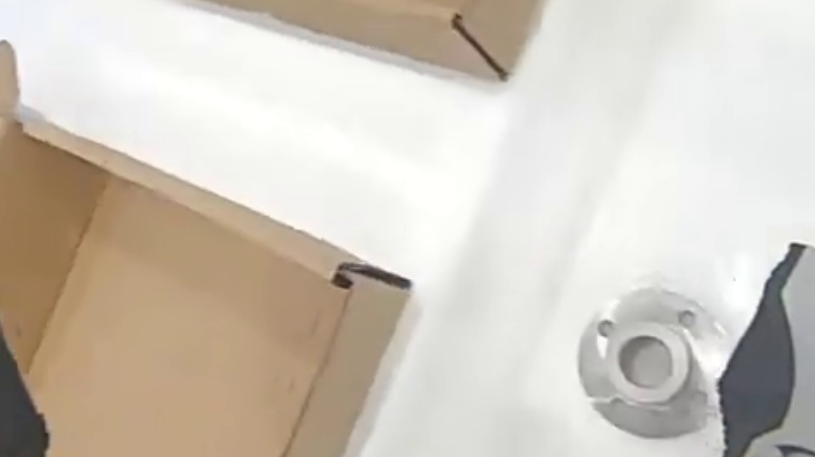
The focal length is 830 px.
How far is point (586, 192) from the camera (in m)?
0.344
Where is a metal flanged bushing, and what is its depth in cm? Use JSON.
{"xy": [641, 359], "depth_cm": 30.4}
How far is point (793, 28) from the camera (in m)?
0.319
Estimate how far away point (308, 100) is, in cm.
42.1
